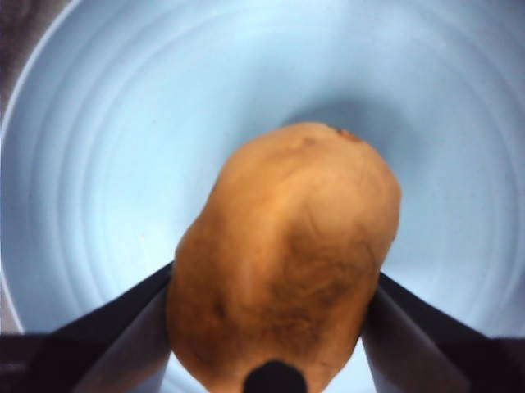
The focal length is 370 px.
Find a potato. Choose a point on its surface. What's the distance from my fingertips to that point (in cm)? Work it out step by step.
Where the fingertips would meet: pixel (268, 266), depth ≈ 13.4 cm
Potato: pixel (287, 254), depth ≈ 7.9 cm
Forward = object depth - fingertip depth = 7.9 - 13.4 = -5.5 cm
Right of the fingertips ≈ 0.4 cm
Down from the fingertips ≈ -1.3 cm
Straight-line distance = √(forward² + right² + down²) = √((-5.5)² + 0.4² + (-1.3)²) = 5.7 cm
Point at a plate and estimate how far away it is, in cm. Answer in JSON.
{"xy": [98, 164], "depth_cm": 13.8}
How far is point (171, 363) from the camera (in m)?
0.155
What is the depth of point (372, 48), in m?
0.121
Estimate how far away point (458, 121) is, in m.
0.124
